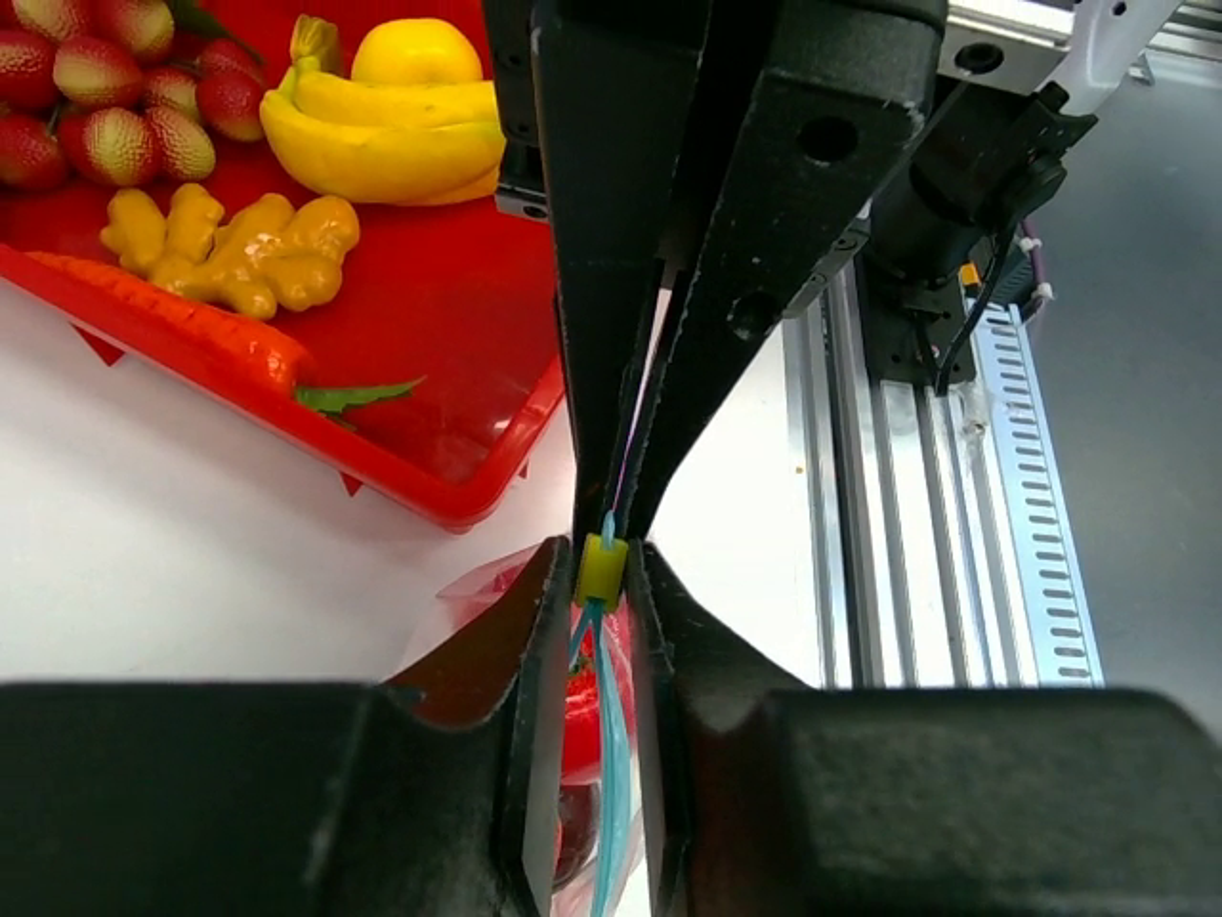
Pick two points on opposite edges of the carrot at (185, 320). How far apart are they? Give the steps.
Actual size: about 13.9 cm
Edge pixels: (32, 252), (302, 372)
Size in pixels = sqrt((302 - 32)^2 + (372 - 252)^2) = 295 px
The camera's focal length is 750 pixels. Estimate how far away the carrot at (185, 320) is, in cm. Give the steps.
Distance from the camera = focal length * actual size / size in pixels = 750 * 13.9 / 295 = 35.3 cm
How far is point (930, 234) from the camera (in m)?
0.448
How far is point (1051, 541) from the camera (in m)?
0.434
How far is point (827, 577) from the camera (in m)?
0.406
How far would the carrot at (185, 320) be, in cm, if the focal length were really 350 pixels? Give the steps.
Distance from the camera = focal length * actual size / size in pixels = 350 * 13.9 / 295 = 16.5 cm
